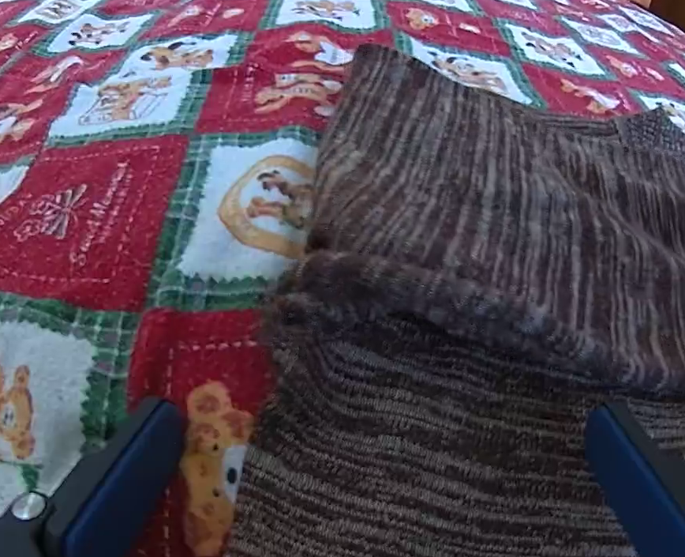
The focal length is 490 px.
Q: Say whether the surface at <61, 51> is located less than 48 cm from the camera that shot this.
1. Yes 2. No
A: 1
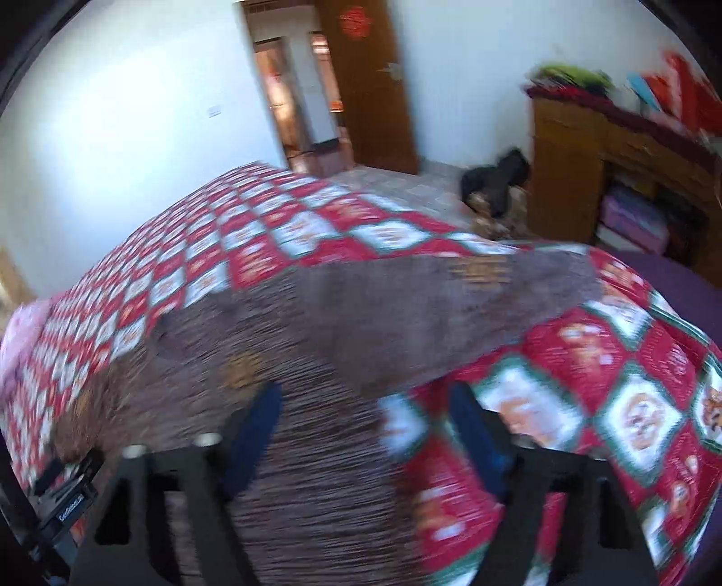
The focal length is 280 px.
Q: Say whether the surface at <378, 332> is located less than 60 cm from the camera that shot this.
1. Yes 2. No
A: 1
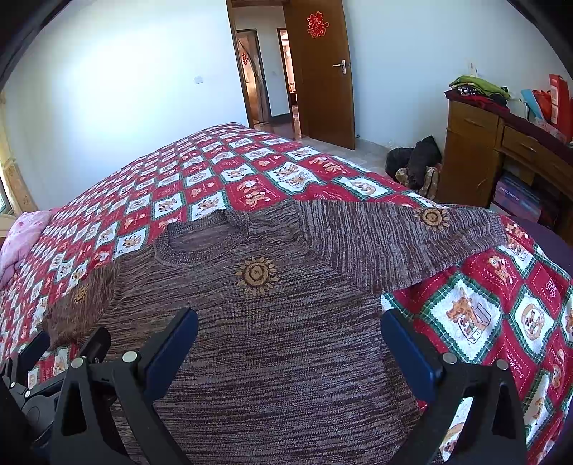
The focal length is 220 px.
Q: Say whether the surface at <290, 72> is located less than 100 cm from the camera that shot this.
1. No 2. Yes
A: 1
